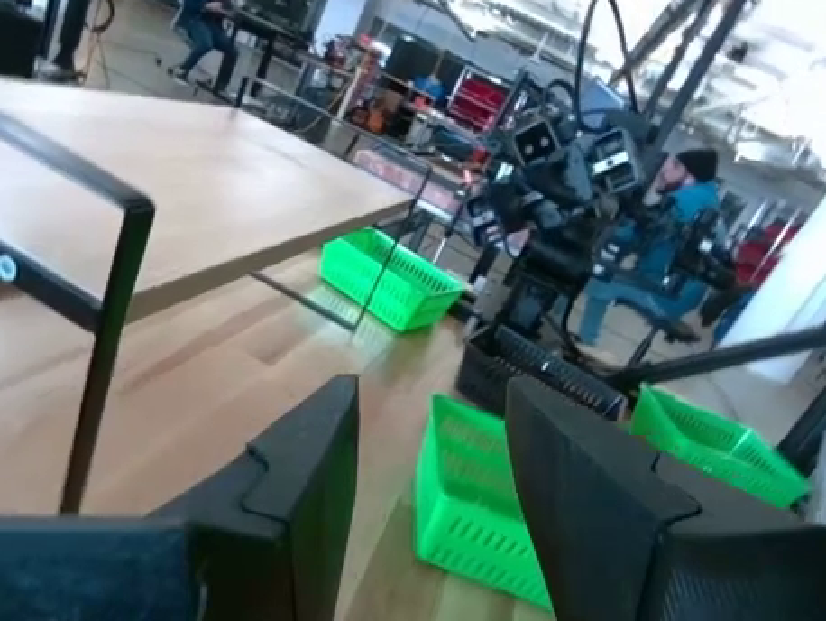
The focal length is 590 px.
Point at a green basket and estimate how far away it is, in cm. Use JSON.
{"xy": [471, 535], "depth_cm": 33.2}
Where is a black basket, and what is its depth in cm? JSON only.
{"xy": [491, 369], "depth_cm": 56.4}
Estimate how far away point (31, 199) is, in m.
0.207
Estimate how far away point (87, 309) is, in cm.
17.1
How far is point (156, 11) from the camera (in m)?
3.248
